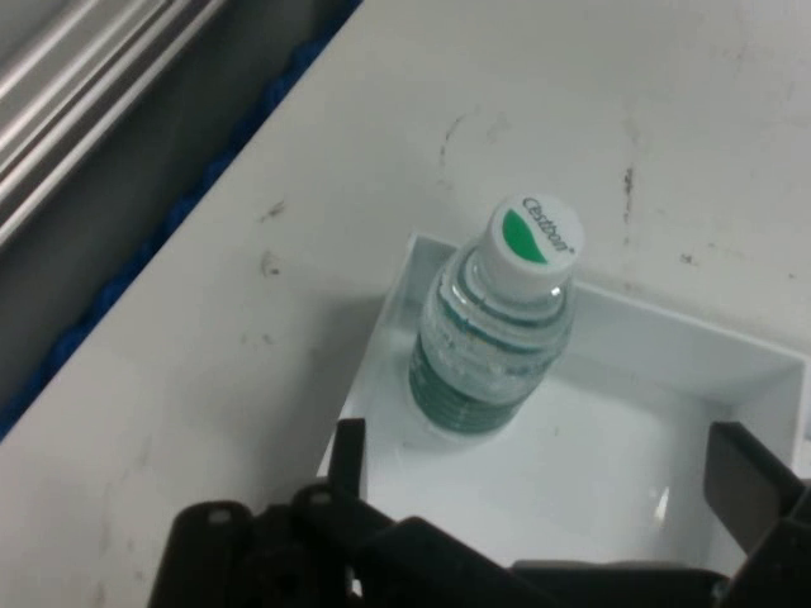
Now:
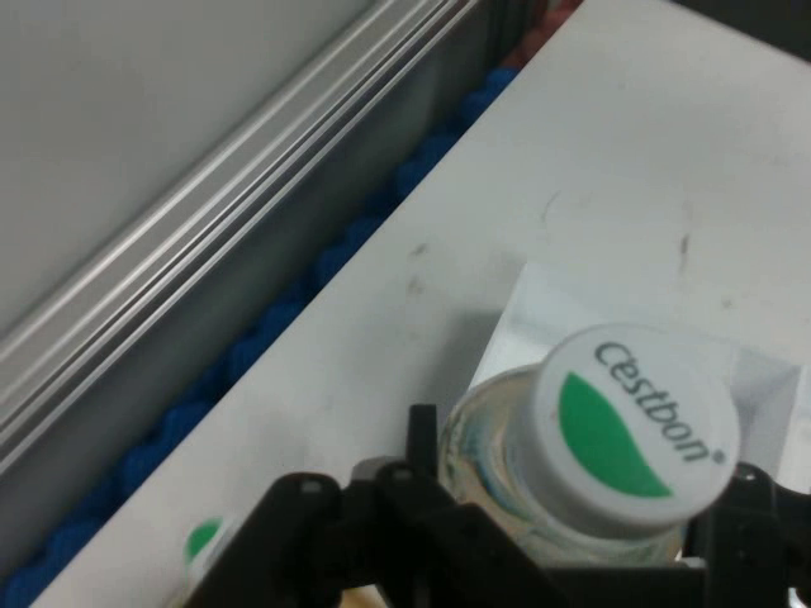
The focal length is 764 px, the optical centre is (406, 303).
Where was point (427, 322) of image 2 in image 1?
[287, 317]
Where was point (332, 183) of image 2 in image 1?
[165, 113]
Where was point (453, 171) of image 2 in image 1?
[317, 94]
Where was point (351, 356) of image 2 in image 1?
[177, 377]
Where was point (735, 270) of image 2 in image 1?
[696, 211]
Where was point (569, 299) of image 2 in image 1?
hidden
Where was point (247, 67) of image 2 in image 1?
out of view
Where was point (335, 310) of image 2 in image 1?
[152, 310]
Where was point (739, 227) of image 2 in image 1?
[699, 151]
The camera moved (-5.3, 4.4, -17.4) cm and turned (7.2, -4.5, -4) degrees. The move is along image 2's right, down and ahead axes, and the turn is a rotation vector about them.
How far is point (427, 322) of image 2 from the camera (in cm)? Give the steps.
Same point in image 1: (287, 317)
Lens distortion: small
Corrected for the turn = (287, 317) rotated by (-7.2, 4.5, 4) degrees = (343, 407)
Parallax in y = 407 - 322 = 85 px
Pixels from centre = 407 - 303 = 104 px
Depth = (focal length * move down - pixels from centre * move ahead) / parallax = (764 * 4.4 - 104 * (-17.4)) / 85 = (3361.6 - (-1809.6)) / 85 = 5171.2 / 85 = 60.8 cm
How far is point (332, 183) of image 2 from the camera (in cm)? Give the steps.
Same point in image 1: (165, 113)
Lens distortion: small
Corrected for the turn = (165, 113) rotated by (-7.2, 4.5, 4) degrees = (244, 202)
Parallax in x = 244 - 332 = -88 px
Pixels from centre = 244 - 406 = -162 px
Depth = (focal length * move right - pixels from centre * move ahead) / parallax = (764 * (-5.3) - (-162) * (-17.4)) / (-88) = (-4049.2 - 2818.8) / (-88) = -6868 / (-88) = 78.0 cm
